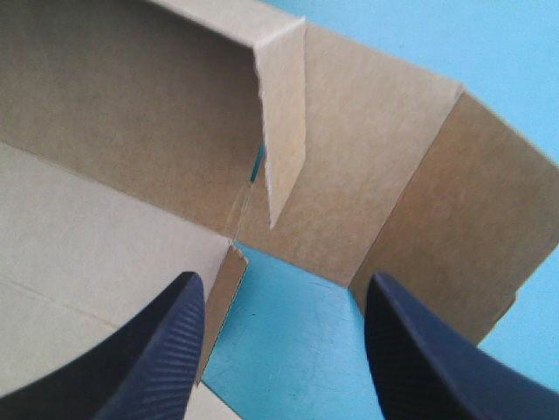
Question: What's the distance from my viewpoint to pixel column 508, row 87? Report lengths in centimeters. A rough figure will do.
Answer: It's roughly 39 cm from the lens.

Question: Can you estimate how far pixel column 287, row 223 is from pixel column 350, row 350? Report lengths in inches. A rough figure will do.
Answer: I get 4 in.

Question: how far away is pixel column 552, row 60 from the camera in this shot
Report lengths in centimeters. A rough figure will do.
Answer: Its depth is about 40 cm.

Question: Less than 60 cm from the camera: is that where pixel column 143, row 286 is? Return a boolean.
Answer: true

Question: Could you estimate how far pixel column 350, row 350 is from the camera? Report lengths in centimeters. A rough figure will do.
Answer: It's roughly 35 cm from the lens.

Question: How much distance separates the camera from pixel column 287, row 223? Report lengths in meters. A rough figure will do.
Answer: Around 0.35 m.

